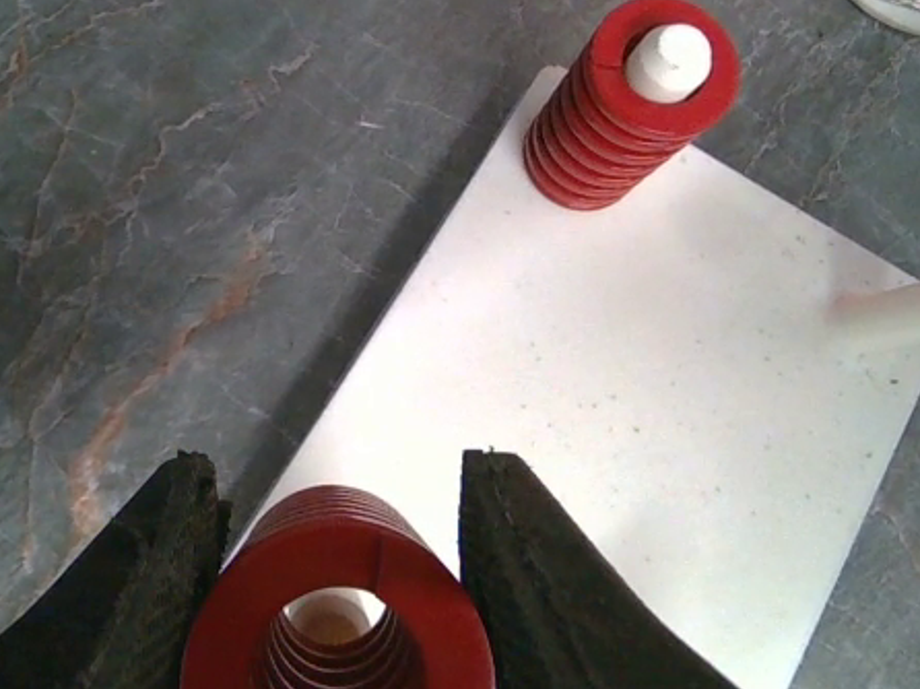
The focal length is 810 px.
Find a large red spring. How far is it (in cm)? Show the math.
Location: (438, 657)
Edge pixels: (203, 611), (477, 611)
Span in pixels = 477 - 203 = 274 px
Physical span ≈ 2.5 cm
Depth = focal length · physical span / span in pixels = 810 · 2.5 / 274 = 7.4 cm
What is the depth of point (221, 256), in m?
0.21
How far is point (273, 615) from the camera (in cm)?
7.4
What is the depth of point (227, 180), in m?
0.21
